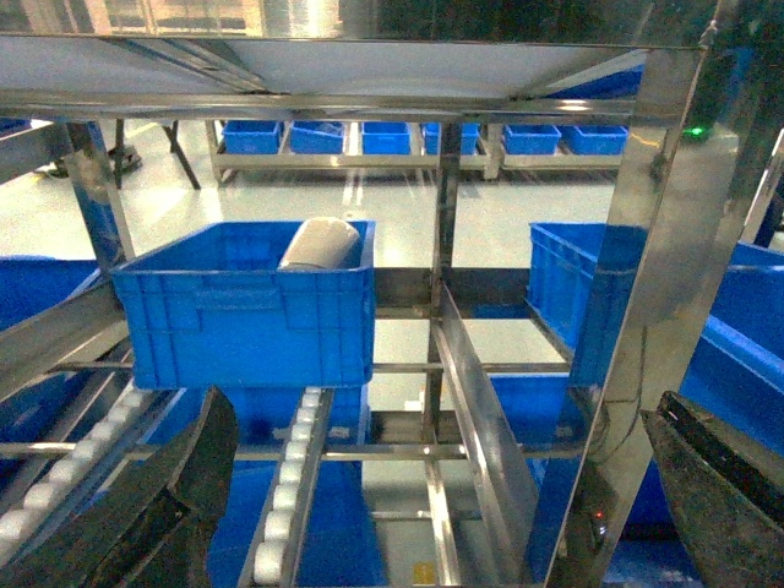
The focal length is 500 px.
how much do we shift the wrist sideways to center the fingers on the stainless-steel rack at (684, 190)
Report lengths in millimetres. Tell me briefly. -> About 98 mm right, I think.
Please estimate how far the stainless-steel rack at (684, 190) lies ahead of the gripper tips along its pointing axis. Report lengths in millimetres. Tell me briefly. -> 105 mm ahead.
